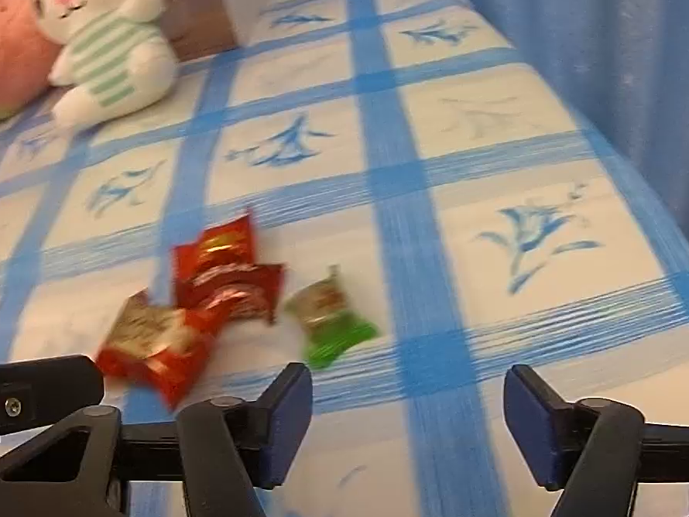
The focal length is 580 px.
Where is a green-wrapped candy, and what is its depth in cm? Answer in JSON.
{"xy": [329, 316], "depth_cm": 22.5}
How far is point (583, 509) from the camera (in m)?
0.064
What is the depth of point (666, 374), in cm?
19.3
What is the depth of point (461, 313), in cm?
23.1
